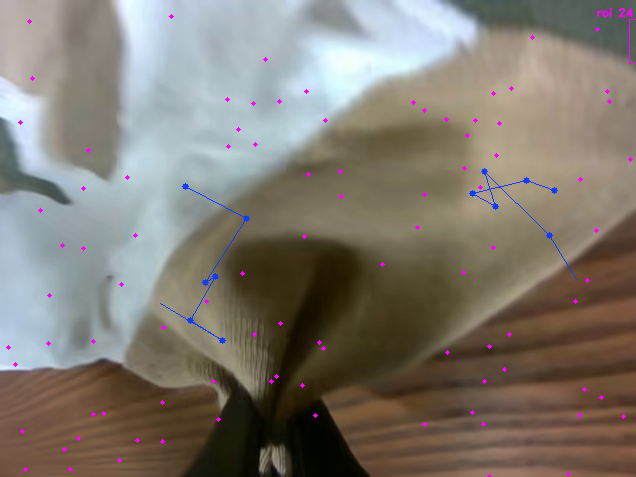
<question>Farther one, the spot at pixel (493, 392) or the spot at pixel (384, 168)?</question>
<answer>The spot at pixel (493, 392).</answer>
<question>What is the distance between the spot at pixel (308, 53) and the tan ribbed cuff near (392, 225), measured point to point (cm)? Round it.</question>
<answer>3 cm.</answer>
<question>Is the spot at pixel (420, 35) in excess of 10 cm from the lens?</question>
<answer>No.</answer>
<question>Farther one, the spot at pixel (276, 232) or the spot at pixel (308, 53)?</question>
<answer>The spot at pixel (276, 232).</answer>
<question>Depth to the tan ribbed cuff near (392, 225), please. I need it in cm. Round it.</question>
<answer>8 cm.</answer>
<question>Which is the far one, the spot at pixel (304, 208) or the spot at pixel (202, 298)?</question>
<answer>The spot at pixel (202, 298).</answer>
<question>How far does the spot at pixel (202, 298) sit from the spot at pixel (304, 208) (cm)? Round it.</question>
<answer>5 cm.</answer>
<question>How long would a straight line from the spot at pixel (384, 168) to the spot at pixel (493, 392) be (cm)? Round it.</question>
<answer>6 cm.</answer>
